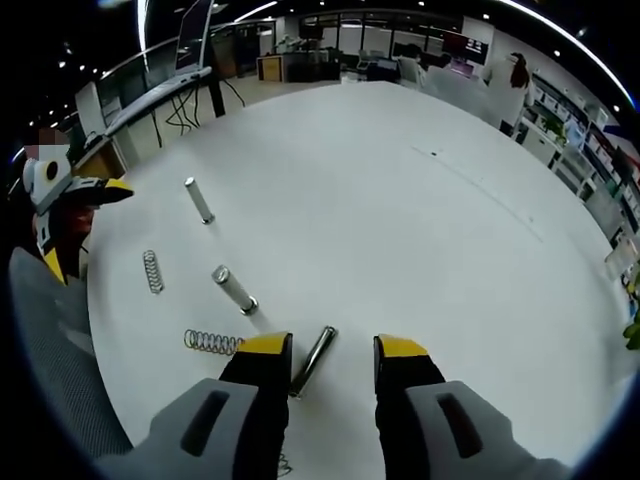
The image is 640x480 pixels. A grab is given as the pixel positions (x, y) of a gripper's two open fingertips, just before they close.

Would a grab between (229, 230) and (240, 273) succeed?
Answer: No

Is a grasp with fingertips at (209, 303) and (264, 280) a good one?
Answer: Yes

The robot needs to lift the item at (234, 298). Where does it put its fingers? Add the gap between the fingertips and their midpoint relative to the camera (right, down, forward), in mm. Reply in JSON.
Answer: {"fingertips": [[228, 262], [249, 329]], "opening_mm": 58, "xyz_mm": [-66, 35, 139]}

